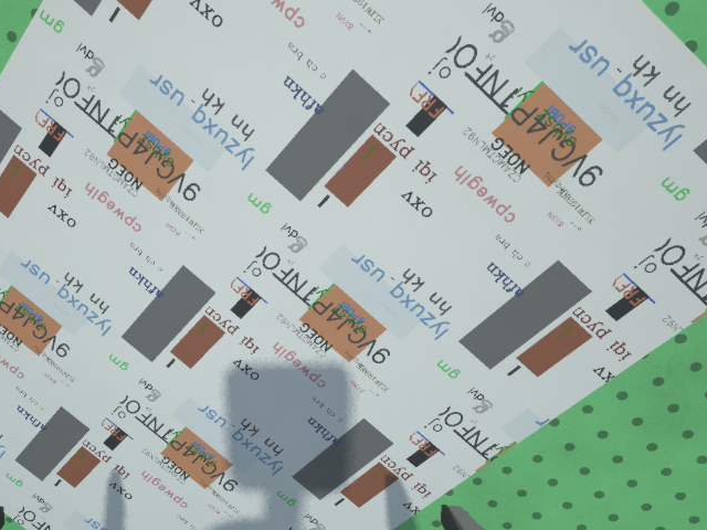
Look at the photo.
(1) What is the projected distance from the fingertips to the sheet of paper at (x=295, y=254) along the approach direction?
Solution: 69 millimeters.
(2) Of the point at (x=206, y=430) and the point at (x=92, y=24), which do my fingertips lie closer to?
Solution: The point at (x=206, y=430).
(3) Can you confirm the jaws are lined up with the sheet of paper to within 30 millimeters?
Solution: No.
